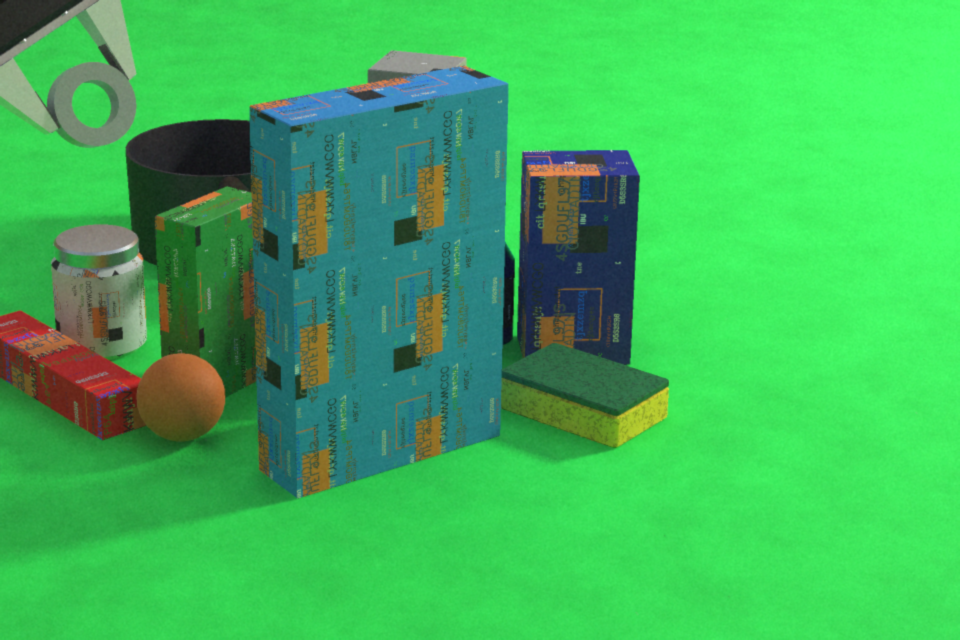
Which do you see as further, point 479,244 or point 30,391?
point 30,391

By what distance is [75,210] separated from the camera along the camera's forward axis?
2.044 meters

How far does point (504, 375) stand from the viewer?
1629 mm

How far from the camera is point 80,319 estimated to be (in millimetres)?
1695

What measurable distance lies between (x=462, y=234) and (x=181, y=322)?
9.88 inches

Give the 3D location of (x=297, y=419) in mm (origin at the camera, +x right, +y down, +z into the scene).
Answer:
(-130, 71, 1475)

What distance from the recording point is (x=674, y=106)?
2.399 metres

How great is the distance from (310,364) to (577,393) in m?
0.235

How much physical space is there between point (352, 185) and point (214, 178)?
450mm

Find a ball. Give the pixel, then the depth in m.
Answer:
[180, 397], 1.543 m

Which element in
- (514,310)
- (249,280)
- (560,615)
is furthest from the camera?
(514,310)

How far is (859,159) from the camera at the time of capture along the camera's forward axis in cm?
223.3

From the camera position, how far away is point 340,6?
2.789m

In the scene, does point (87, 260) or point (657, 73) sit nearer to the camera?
point (87, 260)

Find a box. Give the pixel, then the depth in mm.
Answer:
[209, 284], 1602 mm

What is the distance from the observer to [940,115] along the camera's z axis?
2.385m

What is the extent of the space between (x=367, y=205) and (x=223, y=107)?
3.128 ft

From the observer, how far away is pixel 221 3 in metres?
2.792

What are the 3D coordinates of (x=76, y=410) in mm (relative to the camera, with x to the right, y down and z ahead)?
(-311, 70, 1597)
